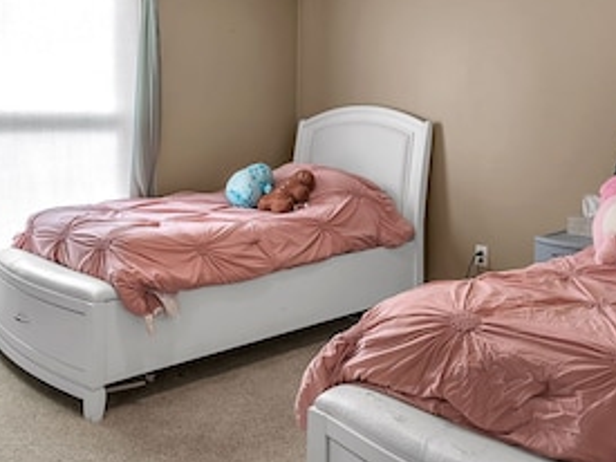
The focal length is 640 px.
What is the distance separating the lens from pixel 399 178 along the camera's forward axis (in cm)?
405

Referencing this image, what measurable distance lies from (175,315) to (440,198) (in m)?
1.98

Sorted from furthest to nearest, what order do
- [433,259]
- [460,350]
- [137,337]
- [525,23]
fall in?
[433,259] → [525,23] → [137,337] → [460,350]

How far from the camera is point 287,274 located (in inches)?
128

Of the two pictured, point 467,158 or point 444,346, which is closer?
point 444,346

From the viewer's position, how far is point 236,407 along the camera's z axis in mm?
2834

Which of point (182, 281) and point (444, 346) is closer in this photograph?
point (444, 346)

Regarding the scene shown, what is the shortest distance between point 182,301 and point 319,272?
0.85m

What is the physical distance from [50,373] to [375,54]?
280cm

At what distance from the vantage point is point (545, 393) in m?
1.48

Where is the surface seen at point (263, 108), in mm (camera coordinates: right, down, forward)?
(-334, -902, 4563)

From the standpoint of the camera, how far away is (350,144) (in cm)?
431

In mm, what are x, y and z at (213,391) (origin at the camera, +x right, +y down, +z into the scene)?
(-435, 705, 2972)

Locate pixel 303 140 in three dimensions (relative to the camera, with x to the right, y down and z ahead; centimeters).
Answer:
(-4, -66, 454)

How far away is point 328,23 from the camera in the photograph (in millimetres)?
4509

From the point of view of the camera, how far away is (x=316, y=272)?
341 cm

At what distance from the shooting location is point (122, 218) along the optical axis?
3.04 meters

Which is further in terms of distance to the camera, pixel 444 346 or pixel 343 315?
pixel 343 315

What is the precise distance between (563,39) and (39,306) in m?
2.95

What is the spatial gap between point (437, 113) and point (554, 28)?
832 millimetres

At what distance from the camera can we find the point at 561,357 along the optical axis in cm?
149

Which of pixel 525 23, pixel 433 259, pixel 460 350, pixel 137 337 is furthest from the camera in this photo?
pixel 433 259

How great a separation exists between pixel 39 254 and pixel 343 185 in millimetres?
1750
